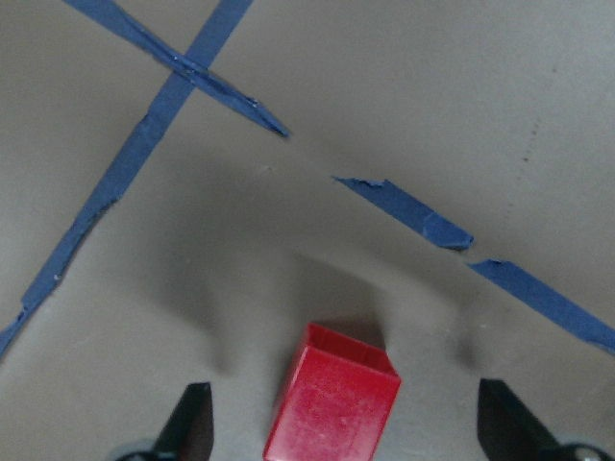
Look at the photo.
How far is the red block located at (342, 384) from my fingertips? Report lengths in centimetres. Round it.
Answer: 3 centimetres
